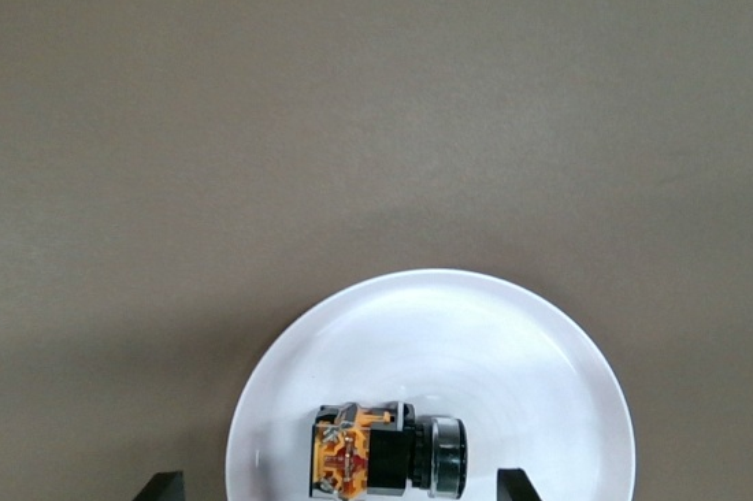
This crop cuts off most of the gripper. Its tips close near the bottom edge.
Q: Is the orange switch located at (x=385, y=453) less than 100 mm from the gripper's fingertips? (Y/N)
A: Y
